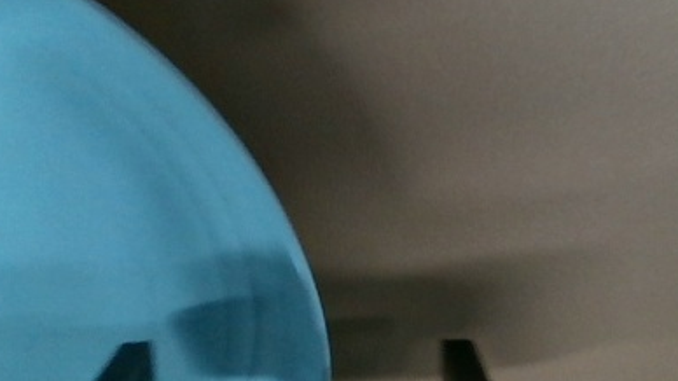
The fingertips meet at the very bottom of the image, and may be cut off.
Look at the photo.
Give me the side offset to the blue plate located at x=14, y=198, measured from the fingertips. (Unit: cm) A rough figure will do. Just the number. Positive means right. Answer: -6
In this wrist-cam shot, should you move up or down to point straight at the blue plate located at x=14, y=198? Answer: up
